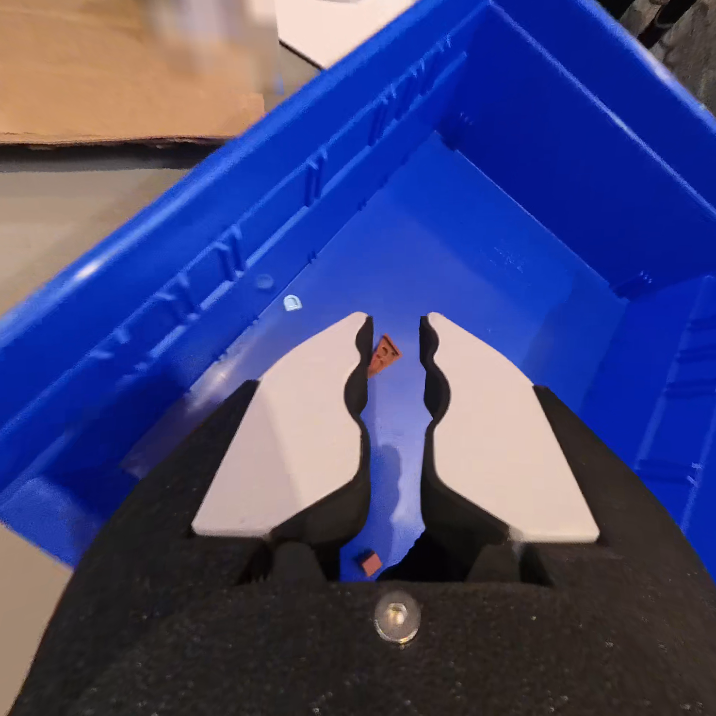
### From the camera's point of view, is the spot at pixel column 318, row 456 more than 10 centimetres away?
nope

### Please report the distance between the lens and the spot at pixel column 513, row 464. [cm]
7.3 centimetres

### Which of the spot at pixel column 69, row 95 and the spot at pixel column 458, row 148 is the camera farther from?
the spot at pixel column 458, row 148

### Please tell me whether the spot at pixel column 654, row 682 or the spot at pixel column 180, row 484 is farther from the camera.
the spot at pixel column 180, row 484

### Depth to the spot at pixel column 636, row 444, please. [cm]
18.1 centimetres

